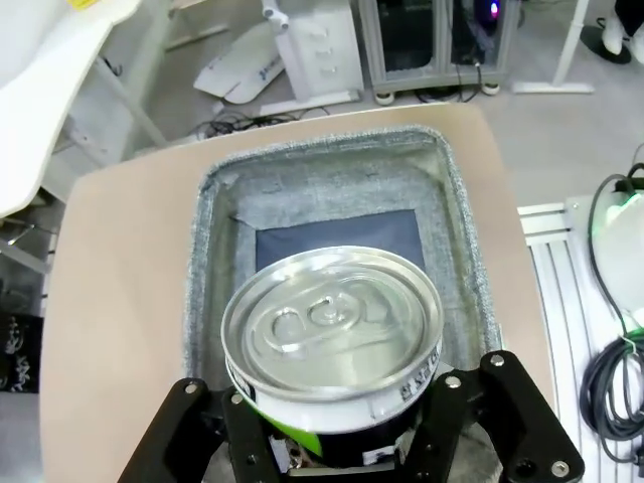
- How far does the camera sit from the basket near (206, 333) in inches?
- 11.0 in
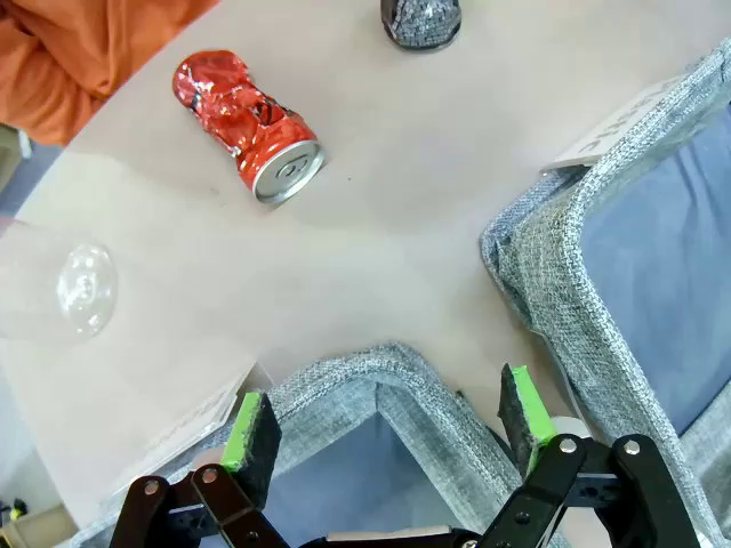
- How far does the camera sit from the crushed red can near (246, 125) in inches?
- 9.2 in
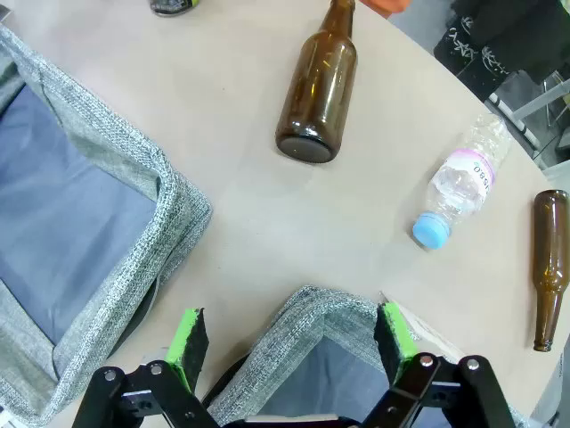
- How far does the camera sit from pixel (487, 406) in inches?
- 2.6 in
